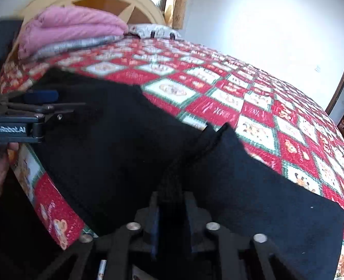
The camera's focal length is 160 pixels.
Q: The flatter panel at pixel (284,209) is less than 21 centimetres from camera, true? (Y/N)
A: Y.
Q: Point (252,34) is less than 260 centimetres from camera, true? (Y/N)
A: Y.
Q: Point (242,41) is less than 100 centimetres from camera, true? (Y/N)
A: N.
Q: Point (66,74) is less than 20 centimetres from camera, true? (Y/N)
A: N.
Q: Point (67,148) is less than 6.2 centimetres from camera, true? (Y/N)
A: N.
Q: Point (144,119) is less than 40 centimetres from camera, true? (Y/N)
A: Y.
